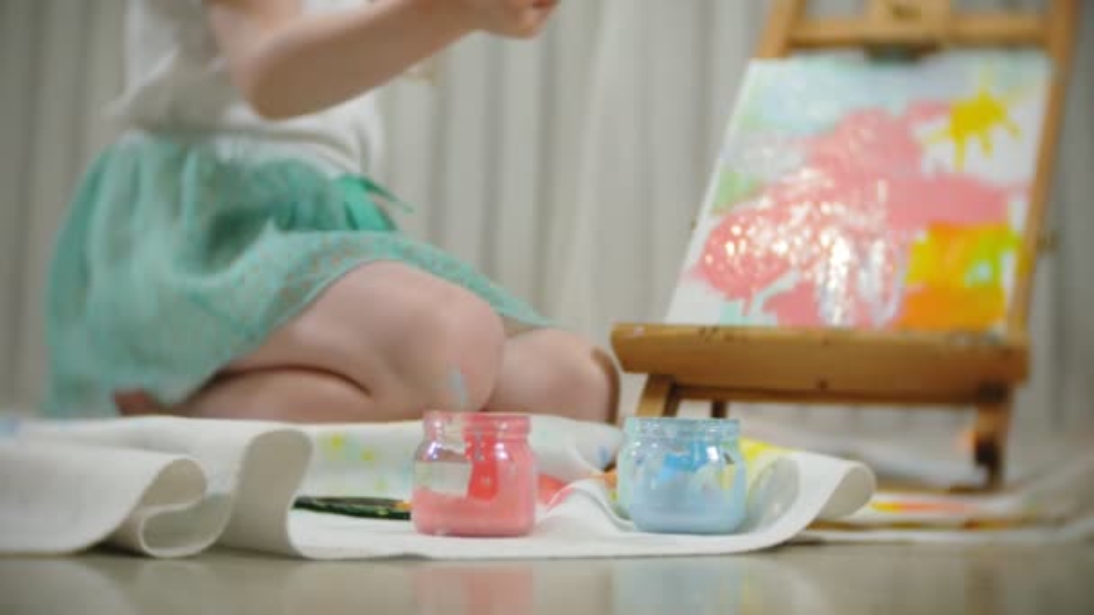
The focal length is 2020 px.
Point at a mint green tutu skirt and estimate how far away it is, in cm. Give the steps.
Location: (207, 267)
Edge pixels: (49, 303), (470, 267)
Apparent size = sqrt((470 - 49)**2 + (303 - 267)**2) = 423 px
True size ~ 26.7 cm
Distance from the camera = focal length * true size / apparent size = 2020 * 26.7 / 423 = 127.5 cm
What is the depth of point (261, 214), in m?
1.28
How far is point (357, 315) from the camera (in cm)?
119.6
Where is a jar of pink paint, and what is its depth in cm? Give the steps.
Location: (474, 475)
Edge pixels: (465, 534), (484, 414)
Apparent size = sqrt((484 - 465)**2 + (534 - 414)**2) = 121 px
True size ~ 6.1 cm
Distance from the camera = focal length * true size / apparent size = 2020 * 6.1 / 121 = 101.8 cm
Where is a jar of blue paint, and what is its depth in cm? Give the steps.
Location: (682, 475)
Edge pixels: (619, 454), (744, 497)
Apparent size = sqrt((744 - 619)**2 + (497 - 454)**2) = 132 px
True size ~ 6.7 cm
Distance from the camera = focal length * true size / apparent size = 2020 * 6.7 / 132 = 102.5 cm
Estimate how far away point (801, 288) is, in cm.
126.4
